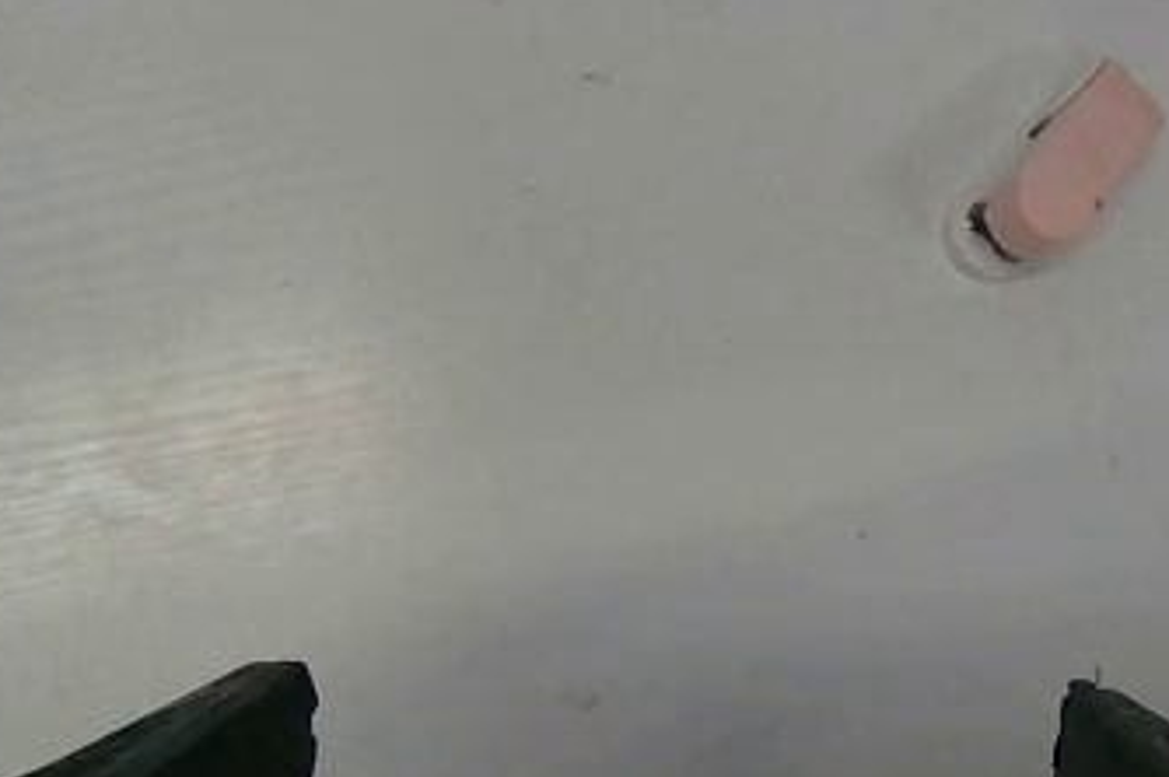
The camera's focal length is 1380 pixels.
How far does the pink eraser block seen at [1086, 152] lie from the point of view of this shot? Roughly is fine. 35 cm
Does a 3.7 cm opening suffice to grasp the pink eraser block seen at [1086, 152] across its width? yes
